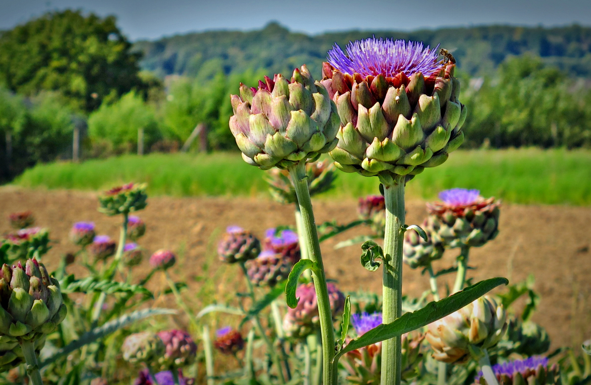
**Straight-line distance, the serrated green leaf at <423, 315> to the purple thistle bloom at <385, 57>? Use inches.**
8.8 in

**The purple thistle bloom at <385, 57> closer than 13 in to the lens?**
No

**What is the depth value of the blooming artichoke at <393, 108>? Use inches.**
20.4 in

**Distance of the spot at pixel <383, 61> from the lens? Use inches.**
21.7 in

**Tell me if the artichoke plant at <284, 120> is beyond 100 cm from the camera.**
No

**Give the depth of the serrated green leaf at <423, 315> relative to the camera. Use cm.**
49.8 cm

